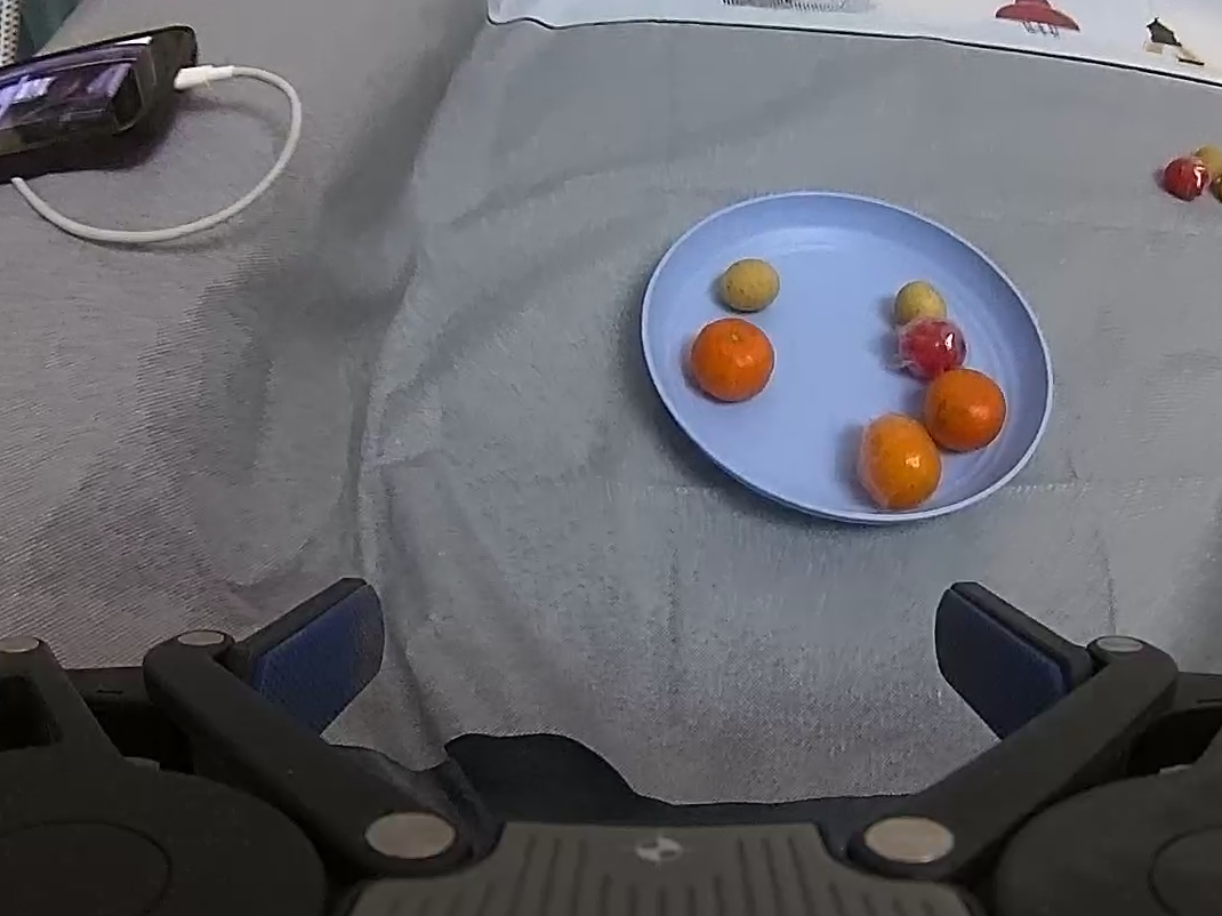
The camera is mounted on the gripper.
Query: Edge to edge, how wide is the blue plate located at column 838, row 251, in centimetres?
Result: About 19.8 centimetres.
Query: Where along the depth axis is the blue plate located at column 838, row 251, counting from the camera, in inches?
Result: About 17.4 inches.
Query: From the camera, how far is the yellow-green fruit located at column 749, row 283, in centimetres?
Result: About 41.0 centimetres.
